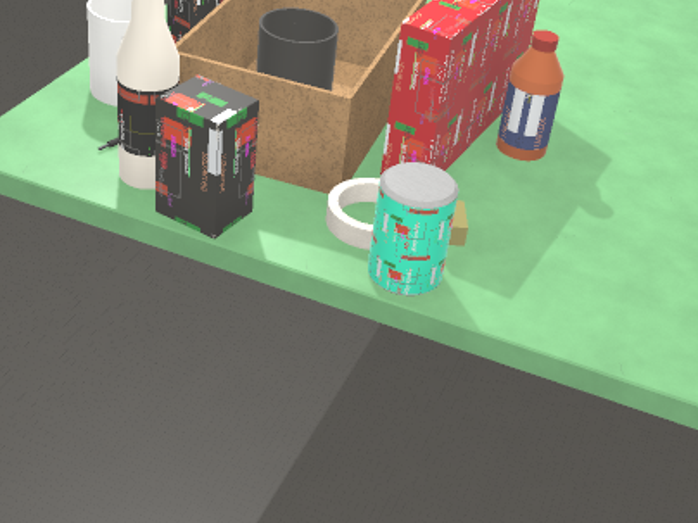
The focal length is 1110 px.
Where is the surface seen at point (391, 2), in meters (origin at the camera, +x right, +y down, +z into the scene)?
(0.052, -0.321, 1.369)

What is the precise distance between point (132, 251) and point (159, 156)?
142.1cm

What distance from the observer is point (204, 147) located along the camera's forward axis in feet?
3.46

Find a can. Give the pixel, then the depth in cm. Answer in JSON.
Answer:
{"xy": [412, 228], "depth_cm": 101.7}

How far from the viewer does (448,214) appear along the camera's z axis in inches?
40.25

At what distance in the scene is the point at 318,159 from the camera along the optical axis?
1.17 meters

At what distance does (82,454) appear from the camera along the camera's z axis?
2.01 metres

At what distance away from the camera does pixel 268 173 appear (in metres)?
1.20

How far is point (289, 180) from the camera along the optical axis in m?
1.20

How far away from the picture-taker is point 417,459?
2.07 meters

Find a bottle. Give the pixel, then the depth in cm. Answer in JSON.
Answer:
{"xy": [531, 99], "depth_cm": 124.4}

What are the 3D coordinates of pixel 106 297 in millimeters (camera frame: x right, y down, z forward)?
(-499, 74, 2350)

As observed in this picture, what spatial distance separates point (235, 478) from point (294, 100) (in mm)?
1022

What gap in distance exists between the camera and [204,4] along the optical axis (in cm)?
131.9

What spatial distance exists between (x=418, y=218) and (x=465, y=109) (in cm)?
27.0

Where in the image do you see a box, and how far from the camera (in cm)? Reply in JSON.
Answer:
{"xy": [206, 154], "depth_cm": 105.8}

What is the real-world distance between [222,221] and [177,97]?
0.427 feet
